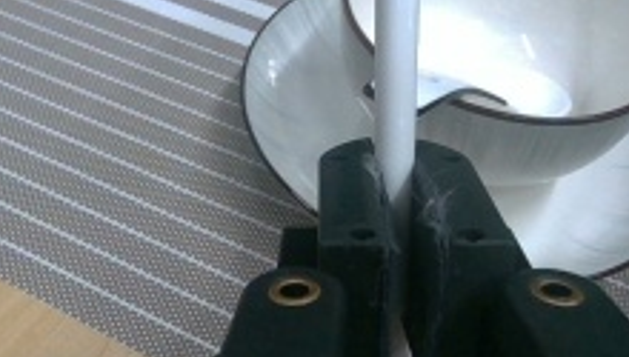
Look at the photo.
Give me the range from the camera to the spot at (618, 1). Measure in centimetres. A rough figure will do. Answer: 23 cm
camera to the spot at (201, 32) distance pls
Measure in centimetres. A rough figure will do. Answer: 31 cm
delta depth the spot at (541, 44) vs the spot at (504, 175), in centimetres? A rough figure will do. Answer: 5 cm
distance from the spot at (201, 32) to the spot at (541, 44), in centimetres? A rough figure will do. Answer: 16 cm
So how far away from us is the spot at (138, 227) in this picture, in centimetres? A rough figure will do. Answer: 24 cm
Of the two, the spot at (67, 355) and the spot at (481, 341), which is closest to the camera? Answer: The spot at (481, 341)
